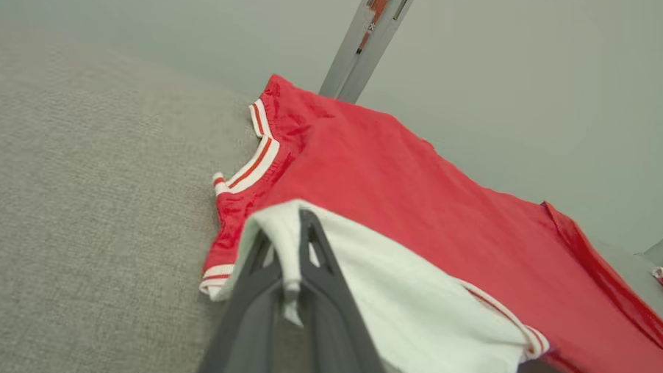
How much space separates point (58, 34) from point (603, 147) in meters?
1.002

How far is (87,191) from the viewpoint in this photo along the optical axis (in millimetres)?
182

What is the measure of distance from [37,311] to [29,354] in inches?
0.70

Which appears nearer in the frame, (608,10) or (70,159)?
(70,159)

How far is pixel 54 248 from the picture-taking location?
0.491 ft

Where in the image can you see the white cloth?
[397,310]

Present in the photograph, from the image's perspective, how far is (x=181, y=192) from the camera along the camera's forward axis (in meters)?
0.213

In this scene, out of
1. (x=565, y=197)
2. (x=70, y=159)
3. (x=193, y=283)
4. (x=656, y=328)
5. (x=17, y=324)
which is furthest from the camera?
(x=565, y=197)

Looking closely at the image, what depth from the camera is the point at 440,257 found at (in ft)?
0.925

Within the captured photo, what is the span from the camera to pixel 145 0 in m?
0.577

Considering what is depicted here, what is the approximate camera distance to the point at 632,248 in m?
1.061

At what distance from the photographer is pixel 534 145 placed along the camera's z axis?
2.727ft

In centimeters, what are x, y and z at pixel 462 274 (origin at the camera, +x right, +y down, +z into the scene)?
(9.6, 6.6, 27.8)

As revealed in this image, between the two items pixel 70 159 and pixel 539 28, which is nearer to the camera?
pixel 70 159

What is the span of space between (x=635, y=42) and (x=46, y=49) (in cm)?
91.7

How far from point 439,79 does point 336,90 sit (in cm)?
19.5

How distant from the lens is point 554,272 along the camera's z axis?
1.140 feet

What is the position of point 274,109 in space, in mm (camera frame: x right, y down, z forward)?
(-55, -75, 344)
